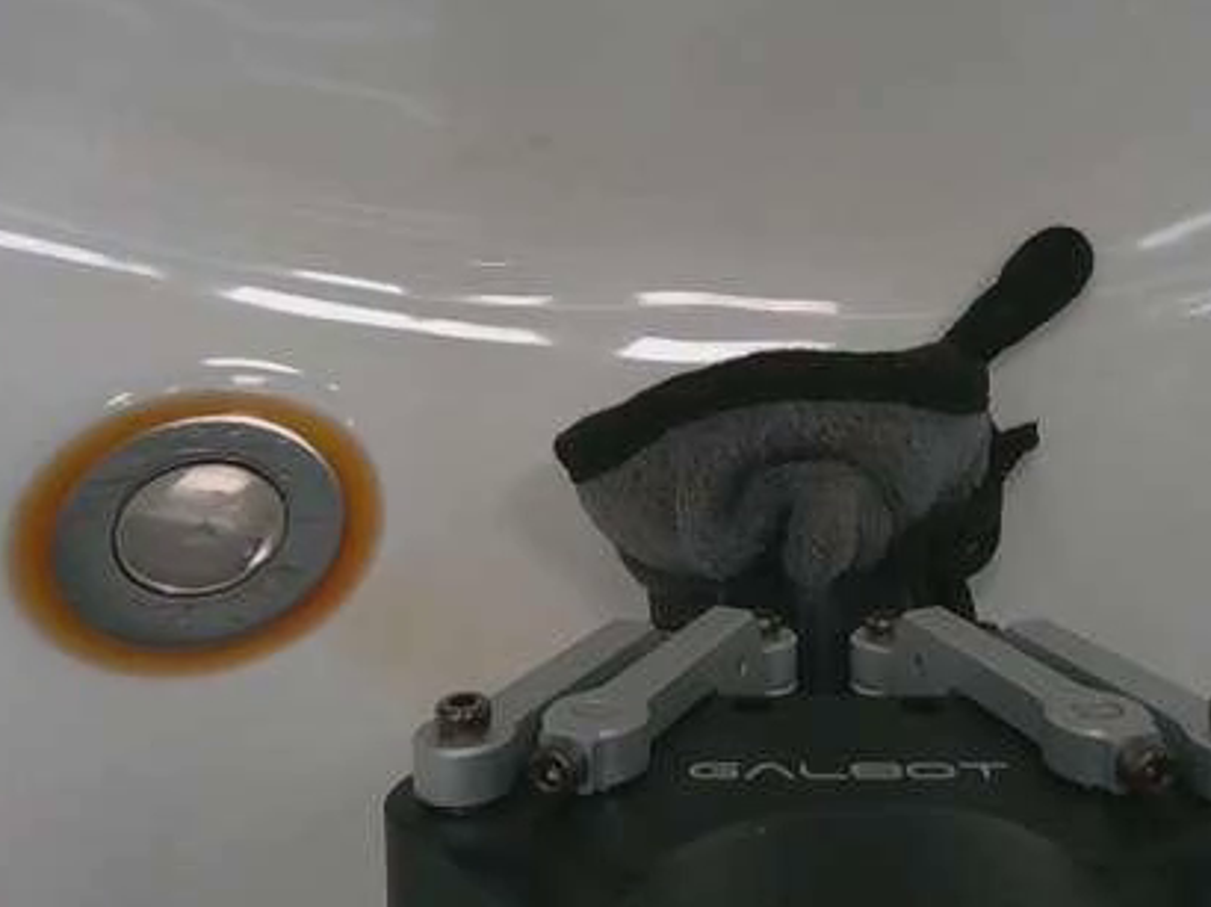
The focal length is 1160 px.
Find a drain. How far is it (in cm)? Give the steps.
Pixel: (199, 521)
Endpoints: (54, 531), (344, 531)
Size in the image = 344 - 54 = 290 px
Actual size ≈ 6.0 cm
Distance = focal length · actual size / size in the image = 1160 · 6.0 / 290 = 24.0 cm
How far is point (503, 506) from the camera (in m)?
0.261
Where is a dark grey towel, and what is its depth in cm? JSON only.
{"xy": [772, 456], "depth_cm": 19.8}
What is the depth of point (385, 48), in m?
0.250
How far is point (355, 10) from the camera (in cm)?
24.6
